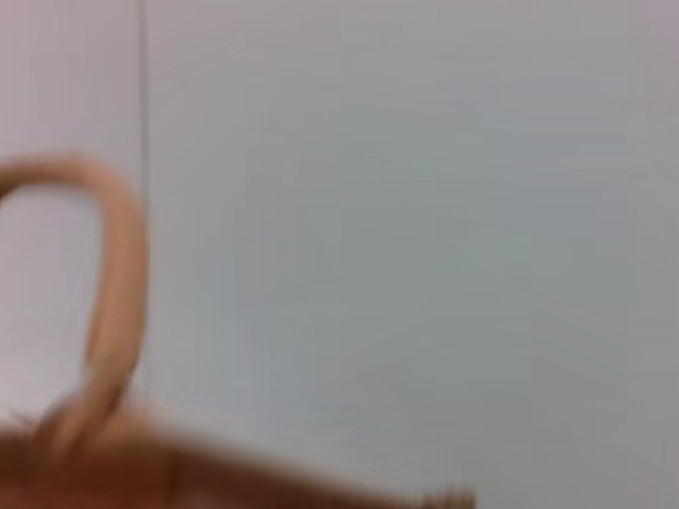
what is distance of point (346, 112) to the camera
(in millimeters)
493 mm
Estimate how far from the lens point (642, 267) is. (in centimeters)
39.0 cm
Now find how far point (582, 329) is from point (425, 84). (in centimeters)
14.5 cm
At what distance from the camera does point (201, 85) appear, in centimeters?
57.2 cm
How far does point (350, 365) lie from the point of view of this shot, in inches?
20.3 in
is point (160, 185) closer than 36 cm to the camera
Nope
